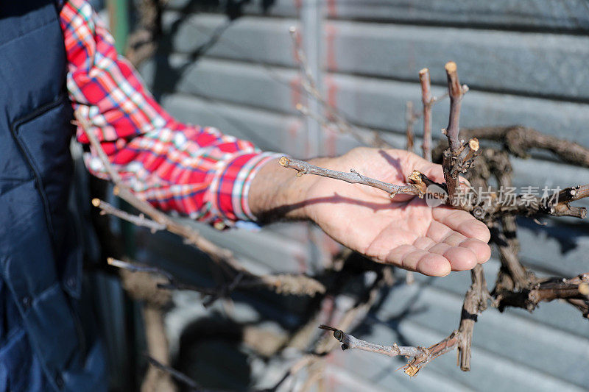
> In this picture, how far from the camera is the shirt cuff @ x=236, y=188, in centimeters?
It's 82.0 cm away.
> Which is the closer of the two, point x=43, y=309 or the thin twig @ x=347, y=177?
It's the thin twig @ x=347, y=177.
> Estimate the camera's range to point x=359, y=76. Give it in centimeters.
I'd estimate 102.6 cm.
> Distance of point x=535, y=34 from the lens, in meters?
That's 0.833 m.
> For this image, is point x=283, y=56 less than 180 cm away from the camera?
Yes
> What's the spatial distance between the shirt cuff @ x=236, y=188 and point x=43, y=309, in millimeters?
Best guess: 264 mm.
